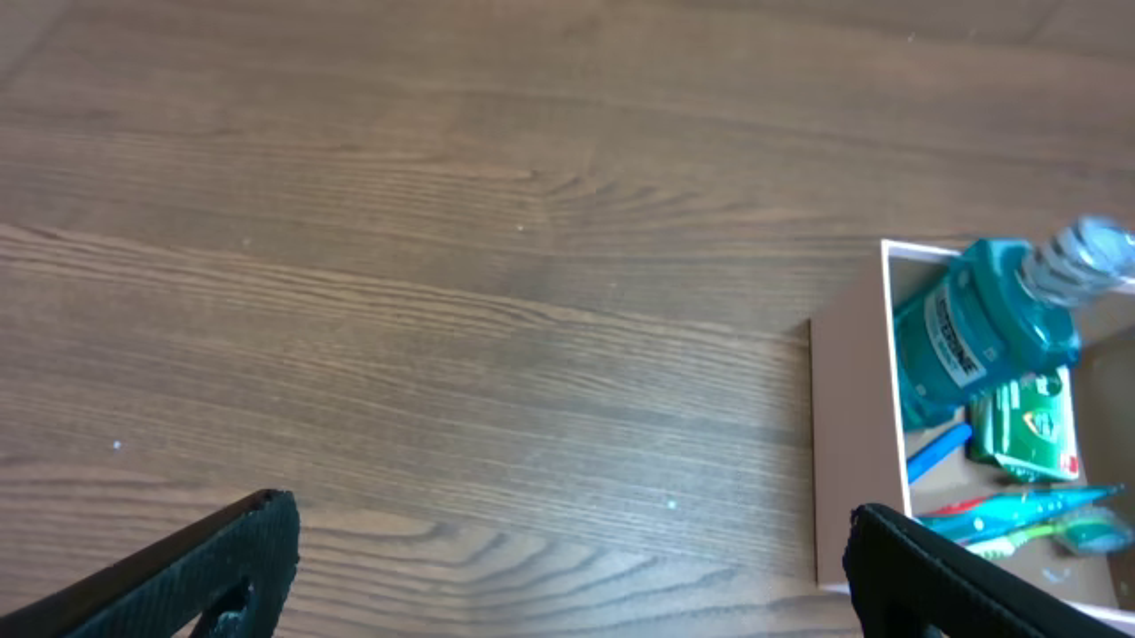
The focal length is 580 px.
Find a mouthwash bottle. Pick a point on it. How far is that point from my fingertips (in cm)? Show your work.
Where the fingertips would meet: at (563, 524), depth ≈ 9.5 cm
Mouthwash bottle: at (983, 328), depth ≈ 28.3 cm
Forward = object depth - fingertip depth = 28.3 - 9.5 = 18.8 cm
Right of the fingertips ≈ 20.6 cm
Down from the fingertips ≈ -3.0 cm
Total distance = √(forward² + right² + down²) = √(18.8² + 20.6² + (-3.0)²) = 28.0 cm
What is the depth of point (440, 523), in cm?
34.8
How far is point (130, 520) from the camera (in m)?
0.34
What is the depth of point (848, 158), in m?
0.50
